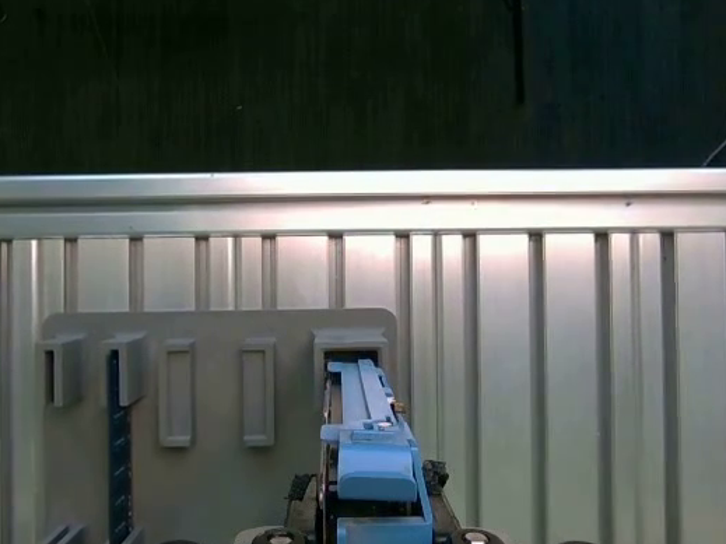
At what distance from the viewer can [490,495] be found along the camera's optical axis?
0.333 metres

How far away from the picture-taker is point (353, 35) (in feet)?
3.801

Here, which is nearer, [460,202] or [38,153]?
[460,202]

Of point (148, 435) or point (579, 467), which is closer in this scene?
point (148, 435)

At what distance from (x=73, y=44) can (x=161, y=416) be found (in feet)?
3.654

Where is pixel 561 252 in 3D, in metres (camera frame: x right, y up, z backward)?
(0.119, 0.012, -0.337)

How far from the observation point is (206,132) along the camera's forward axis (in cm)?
113.8

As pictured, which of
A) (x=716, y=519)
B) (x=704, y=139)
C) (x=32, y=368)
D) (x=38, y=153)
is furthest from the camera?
(x=704, y=139)

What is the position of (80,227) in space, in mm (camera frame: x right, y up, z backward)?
(-169, 27, -320)

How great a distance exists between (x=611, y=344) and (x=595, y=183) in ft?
0.318

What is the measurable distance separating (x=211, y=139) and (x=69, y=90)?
12.68 inches

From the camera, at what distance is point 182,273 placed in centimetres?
32.3

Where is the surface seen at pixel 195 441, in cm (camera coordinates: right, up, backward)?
(-9.6, -9.7, -31.2)

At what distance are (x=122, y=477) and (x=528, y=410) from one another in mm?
236

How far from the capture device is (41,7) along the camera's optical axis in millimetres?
1122

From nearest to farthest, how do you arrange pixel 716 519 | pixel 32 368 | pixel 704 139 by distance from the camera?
pixel 32 368 < pixel 716 519 < pixel 704 139

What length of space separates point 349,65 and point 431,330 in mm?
952

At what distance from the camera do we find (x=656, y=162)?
1.199 meters

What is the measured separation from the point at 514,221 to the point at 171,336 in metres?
0.213

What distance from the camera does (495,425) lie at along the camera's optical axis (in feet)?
1.095

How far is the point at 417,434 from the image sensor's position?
0.331m

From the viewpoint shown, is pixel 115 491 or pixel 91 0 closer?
pixel 115 491

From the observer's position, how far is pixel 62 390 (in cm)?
29.0
